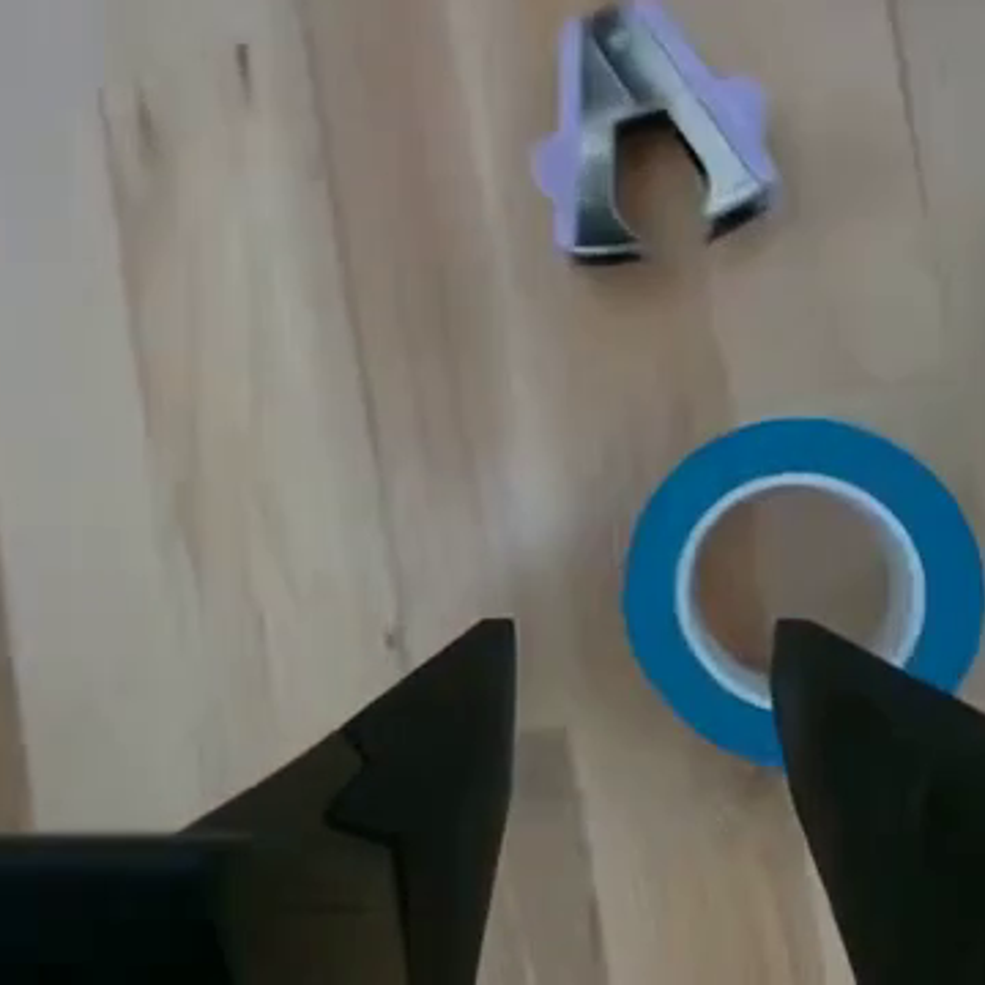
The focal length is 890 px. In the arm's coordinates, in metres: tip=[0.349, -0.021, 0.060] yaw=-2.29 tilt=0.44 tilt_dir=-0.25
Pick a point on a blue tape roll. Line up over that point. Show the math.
Blue tape roll: at (808, 581)
Spot straight below the gripper: (685, 620)
Error right in the image: about 0.022 m
Error up in the image: about 0.006 m
Image right, in the arm's axes = (cos(yaw), sin(yaw)) = (cos(-2.29), sin(-2.29)) = (-0.659, -0.752)
Image up, in the arm's axes = (-sin(yaw), cos(yaw)) = (0.752, -0.659)
Move = error right * image right + error up * image up = 0.022 * (-0.659, -0.752) + 0.006 * (0.752, -0.659) = (-0.010, -0.020) m
Target = tip + move = (0.349, -0.021) + (-0.010, -0.020) = (0.339, -0.041) m
Length of the move = sqrt((-0.010)^2 + (-0.020)^2) = 0.022 m
Lined up to begin with (within 0.02 m)? 0.022 >= 0.02, so no
